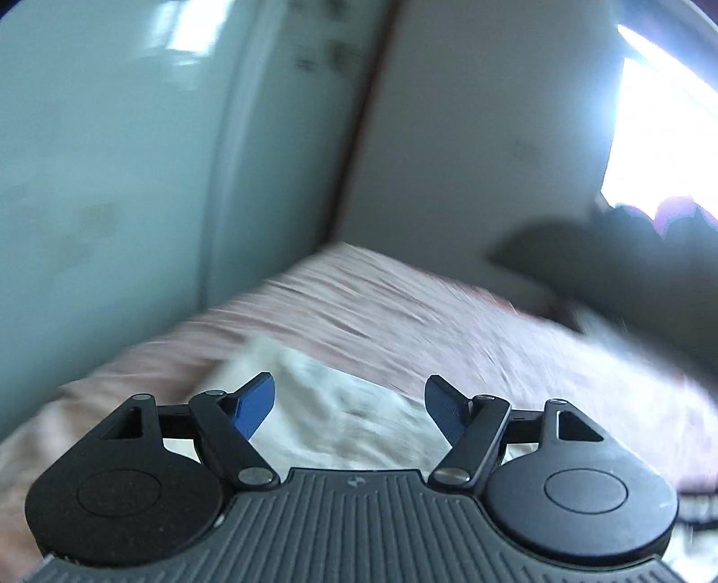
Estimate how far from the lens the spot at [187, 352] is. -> Approximately 11.0 inches
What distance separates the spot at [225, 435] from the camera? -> Approximately 2.9 inches
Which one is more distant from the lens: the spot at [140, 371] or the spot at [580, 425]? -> The spot at [140, 371]
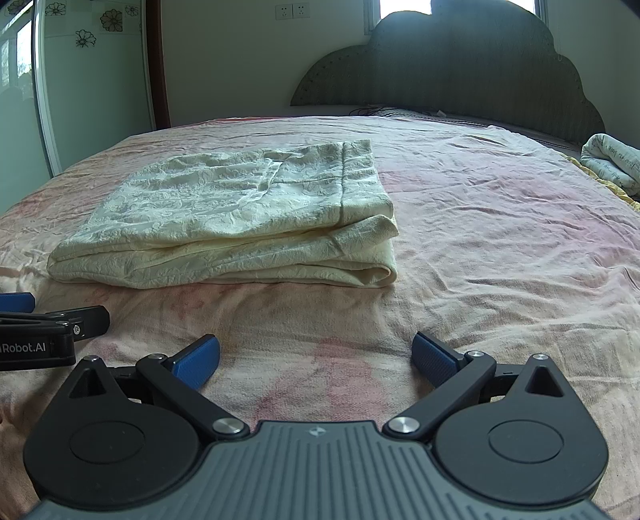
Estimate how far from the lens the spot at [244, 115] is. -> Approximately 54.1 inches
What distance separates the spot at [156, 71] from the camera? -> Approximately 45.1 inches
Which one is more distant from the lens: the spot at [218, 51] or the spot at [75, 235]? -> The spot at [218, 51]
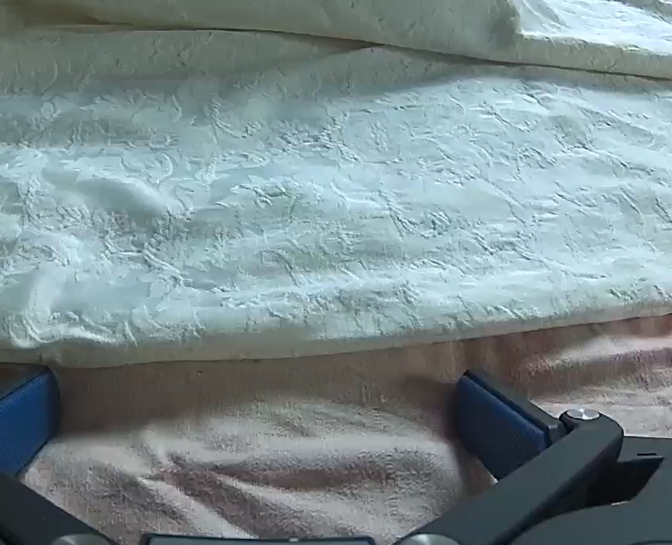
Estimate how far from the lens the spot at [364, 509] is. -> Approximately 4.7 inches
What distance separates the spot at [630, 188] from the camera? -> Approximately 7.9 inches
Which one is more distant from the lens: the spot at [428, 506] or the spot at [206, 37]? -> The spot at [206, 37]
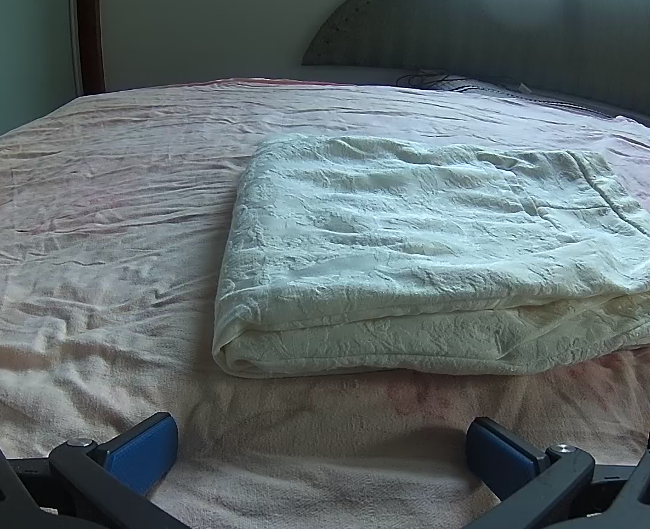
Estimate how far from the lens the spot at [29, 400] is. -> Approximately 5.6 inches
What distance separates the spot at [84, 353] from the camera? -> Approximately 6.5 inches
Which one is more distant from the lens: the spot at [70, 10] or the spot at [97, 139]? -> The spot at [70, 10]
